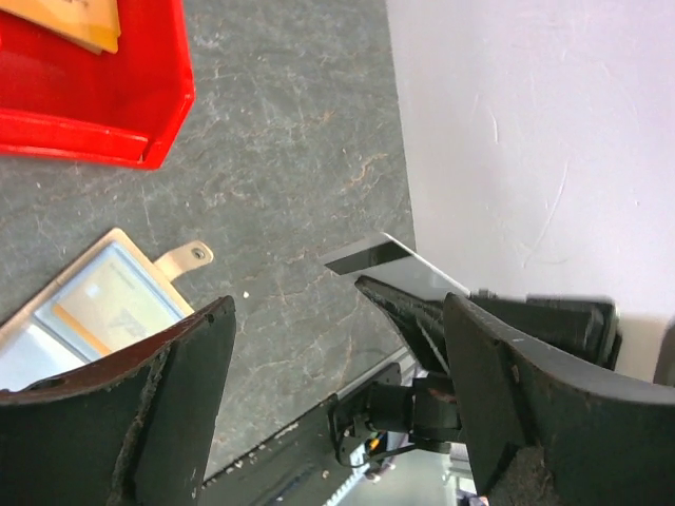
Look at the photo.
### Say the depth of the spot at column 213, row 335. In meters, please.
0.123 meters

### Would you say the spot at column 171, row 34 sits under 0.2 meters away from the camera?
no

